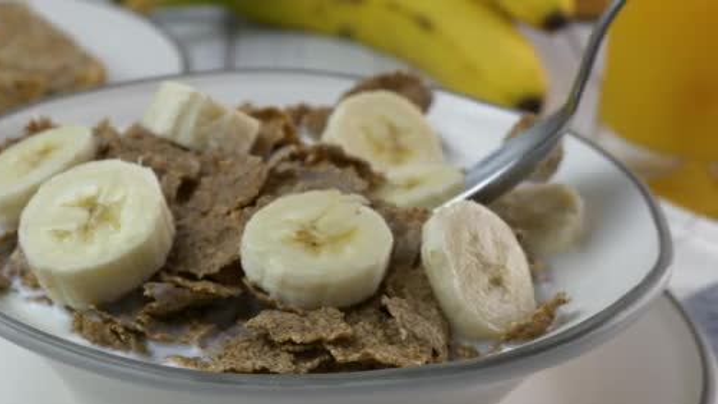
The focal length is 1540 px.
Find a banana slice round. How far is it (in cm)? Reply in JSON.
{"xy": [96, 232], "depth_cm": 35.3}
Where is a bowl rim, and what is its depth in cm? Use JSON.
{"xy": [345, 378], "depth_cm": 30.0}
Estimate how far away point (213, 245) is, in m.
0.352
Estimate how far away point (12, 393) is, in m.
0.384
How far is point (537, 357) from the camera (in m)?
0.306
